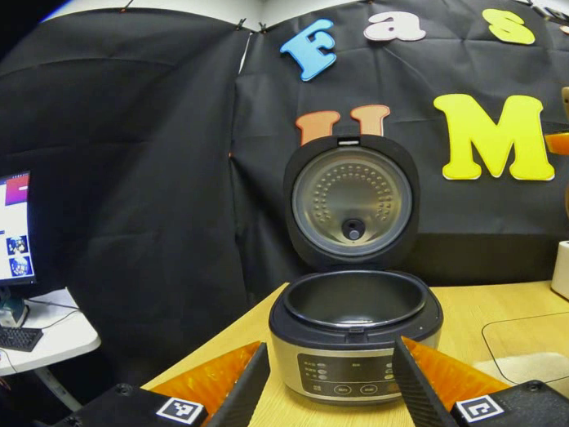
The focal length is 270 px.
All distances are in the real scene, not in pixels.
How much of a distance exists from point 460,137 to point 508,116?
0.559 ft

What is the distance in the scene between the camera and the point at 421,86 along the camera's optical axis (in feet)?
1.997

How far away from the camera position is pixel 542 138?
1.295ft

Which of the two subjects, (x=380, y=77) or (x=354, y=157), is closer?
(x=354, y=157)

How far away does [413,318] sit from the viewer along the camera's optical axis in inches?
8.72

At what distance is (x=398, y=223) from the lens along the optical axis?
0.381 meters

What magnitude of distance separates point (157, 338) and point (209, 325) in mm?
211

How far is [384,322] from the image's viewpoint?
0.706 ft

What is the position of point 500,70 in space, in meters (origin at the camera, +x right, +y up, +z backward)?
(0.579, 0.511, -0.442)

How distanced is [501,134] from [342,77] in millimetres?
562

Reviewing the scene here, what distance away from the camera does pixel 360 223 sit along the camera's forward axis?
401 mm

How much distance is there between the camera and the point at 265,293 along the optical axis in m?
0.920

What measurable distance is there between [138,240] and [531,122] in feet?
3.982

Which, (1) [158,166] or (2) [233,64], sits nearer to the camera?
(1) [158,166]

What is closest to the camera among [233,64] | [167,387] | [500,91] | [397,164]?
[167,387]

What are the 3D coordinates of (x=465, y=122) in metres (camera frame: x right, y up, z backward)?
(0.470, 0.300, -0.539)

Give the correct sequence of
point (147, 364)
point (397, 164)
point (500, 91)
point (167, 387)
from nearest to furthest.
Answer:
point (167, 387), point (397, 164), point (500, 91), point (147, 364)

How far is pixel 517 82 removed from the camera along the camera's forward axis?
413mm

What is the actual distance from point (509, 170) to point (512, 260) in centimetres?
28.7

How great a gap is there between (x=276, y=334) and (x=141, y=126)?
2.785ft

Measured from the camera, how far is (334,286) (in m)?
0.383

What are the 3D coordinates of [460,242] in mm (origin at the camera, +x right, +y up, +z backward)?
(465, -82, -573)

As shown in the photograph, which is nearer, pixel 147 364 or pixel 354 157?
pixel 354 157
